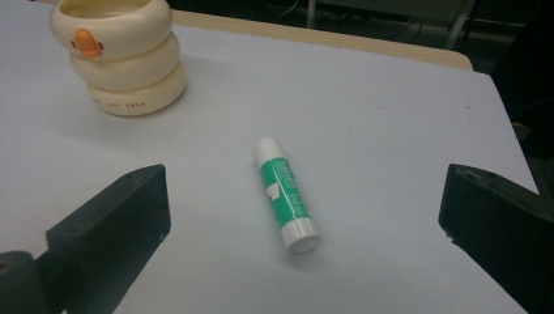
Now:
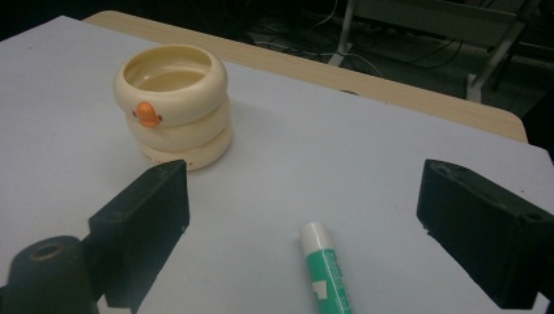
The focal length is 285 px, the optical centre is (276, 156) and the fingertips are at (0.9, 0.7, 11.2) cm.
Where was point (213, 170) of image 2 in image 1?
[167, 114]
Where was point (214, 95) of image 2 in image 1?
[156, 27]
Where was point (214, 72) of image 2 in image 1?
[155, 3]
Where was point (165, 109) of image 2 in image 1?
[104, 36]
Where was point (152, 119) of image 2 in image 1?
[92, 48]
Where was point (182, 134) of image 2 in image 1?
[128, 69]
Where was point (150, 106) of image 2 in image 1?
[89, 33]
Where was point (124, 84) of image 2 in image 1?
[60, 15]
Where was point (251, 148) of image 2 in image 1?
[206, 94]
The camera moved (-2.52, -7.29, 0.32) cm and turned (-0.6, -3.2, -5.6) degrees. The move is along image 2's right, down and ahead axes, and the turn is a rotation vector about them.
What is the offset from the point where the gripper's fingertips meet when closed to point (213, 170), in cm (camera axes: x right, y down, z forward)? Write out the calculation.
In image 1: (167, 114)
Lens distortion: small
Corrected for the turn = (167, 114) rotated by (0.6, 3.2, 5.6) degrees = (189, 102)
Disparity in y = 102 − 170 = -68 px
Pixels from centre = 102 − 156 = -54 px
Depth = (focal length × move down − pixels from centre × move ahead) ÷ disparity = (285 × (-7.29) − (-54) × 0.32) ÷ (-68) = (-2077.65 − (-17.28)) ÷ (-68) = -2060.37 ÷ (-68) = 30.3 cm
Right of the camera = (x − centre x) × depth ÷ focal length = (213 − 276) × 30.3 ÷ 285 = -6.7 cm
Down from the camera = (y − centre y) × depth ÷ focal length = (170 − 156) × 30.3 ÷ 285 = 1.5 cm
From the fingertips = (right, down, depth) − fingertips = (-6.7, 1.5, 30.3) − (0.9, 0.7, 11.2) = (-7.6, 0.8, 19.1) cm
Between the fingers? no
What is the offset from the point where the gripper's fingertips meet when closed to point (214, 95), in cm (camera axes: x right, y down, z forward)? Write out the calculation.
In image 1: (156, 27)
Lens distortion: small
Corrected for the turn = (156, 27) rotated by (0.6, 3.2, 5.6) degrees = (187, 16)
Disparity in y = 16 − 95 = -79 px
Pixels from centre = 16 − 156 = -140 px
Depth = (focal length × move down − pixels from centre × move ahead) ÷ disparity = (285 × (-7.29) − (-140) × 0.32) ÷ (-79) = (-2077.65 − (-44.8)) ÷ (-79) = -2032.85 ÷ (-79) = 25.7 cm
Right of the camera = (x − centre x) × depth ÷ focal length = (214 − 276) × 25.7 ÷ 285 = -5.6 cm
Down from the camera = (y − centre y) × depth ÷ focal length = (95 − 156) × 25.7 ÷ 285 = -5.5 cm
From the fingertips = (right, down, depth) − fingertips = (-5.6, -5.5, 25.7) − (0.9, 0.7, 11.2) = (-6.5, -6.2, 14.5) cm
Between the fingers? no
